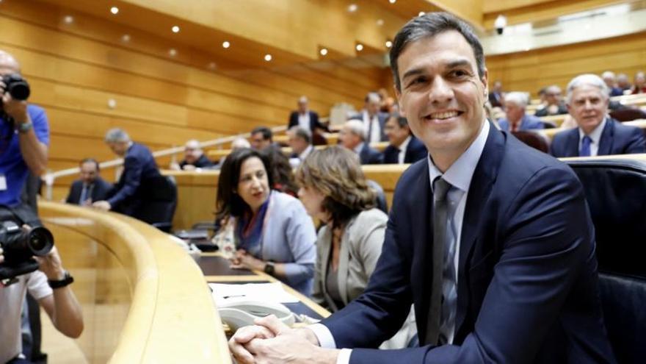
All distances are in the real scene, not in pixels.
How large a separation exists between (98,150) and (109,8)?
144cm

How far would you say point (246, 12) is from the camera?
6.38m

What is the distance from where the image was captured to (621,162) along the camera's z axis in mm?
785

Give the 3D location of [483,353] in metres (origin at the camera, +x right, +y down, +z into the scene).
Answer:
(0.19, 0.20, 0.68)

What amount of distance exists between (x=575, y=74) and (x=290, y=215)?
27.2ft

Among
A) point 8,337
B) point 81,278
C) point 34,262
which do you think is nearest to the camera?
point 34,262

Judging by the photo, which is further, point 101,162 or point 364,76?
point 364,76

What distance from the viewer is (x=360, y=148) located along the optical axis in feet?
13.4

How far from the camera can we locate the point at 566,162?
0.87 metres

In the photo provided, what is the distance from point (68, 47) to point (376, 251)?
5178mm

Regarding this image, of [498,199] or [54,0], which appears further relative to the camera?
[54,0]

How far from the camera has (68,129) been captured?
5.69 metres

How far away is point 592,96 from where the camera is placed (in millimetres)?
2580

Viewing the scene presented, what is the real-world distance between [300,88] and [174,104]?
7.70ft

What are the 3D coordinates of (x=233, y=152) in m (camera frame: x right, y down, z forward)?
(-0.34, -0.11, 2.15)

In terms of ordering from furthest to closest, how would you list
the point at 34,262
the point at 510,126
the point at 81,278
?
1. the point at 510,126
2. the point at 81,278
3. the point at 34,262

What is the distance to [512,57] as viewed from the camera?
9.41 m

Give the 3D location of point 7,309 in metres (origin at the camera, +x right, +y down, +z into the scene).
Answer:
(-0.81, 0.33, 1.46)

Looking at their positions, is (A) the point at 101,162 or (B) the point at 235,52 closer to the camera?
(A) the point at 101,162

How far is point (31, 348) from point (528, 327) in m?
2.07

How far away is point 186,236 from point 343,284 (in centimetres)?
118

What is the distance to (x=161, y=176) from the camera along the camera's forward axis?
3.85 meters

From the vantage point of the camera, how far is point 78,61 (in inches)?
227
